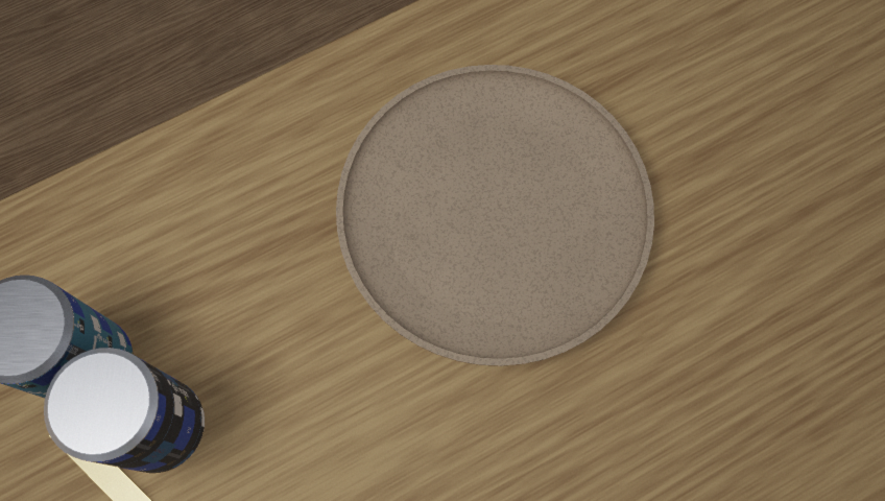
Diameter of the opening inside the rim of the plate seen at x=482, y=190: 22 cm
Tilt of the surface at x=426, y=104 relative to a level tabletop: 25 deg
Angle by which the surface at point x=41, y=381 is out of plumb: 1 deg
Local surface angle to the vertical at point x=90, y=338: 0 deg
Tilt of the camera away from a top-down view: 17 deg
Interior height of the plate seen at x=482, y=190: 2 cm
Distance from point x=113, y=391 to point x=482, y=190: 30 cm
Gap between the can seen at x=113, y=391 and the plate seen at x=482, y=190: 13 cm
